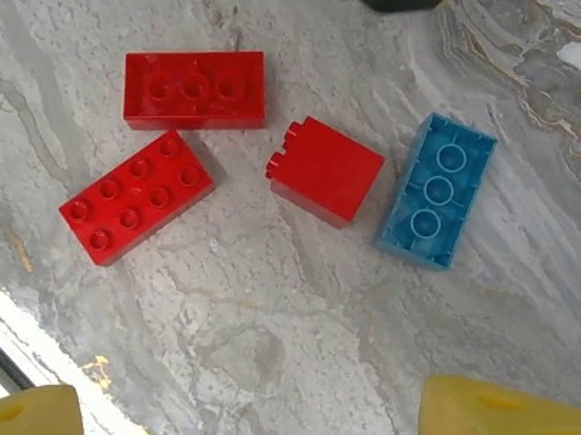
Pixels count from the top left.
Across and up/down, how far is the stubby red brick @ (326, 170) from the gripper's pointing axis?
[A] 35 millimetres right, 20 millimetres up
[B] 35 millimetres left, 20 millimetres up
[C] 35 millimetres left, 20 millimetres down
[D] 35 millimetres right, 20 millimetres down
D
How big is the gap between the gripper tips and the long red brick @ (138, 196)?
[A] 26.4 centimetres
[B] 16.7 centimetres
B
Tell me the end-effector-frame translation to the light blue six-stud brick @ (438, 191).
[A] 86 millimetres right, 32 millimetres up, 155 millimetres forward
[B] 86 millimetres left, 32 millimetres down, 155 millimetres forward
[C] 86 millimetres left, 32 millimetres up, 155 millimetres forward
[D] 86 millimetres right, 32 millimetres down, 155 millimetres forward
D
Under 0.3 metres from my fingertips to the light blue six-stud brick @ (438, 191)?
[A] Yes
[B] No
A
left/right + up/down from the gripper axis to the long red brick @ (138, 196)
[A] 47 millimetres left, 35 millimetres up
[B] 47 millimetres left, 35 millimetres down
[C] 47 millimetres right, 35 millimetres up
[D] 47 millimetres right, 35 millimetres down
B
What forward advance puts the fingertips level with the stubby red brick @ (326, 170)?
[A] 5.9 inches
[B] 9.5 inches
A
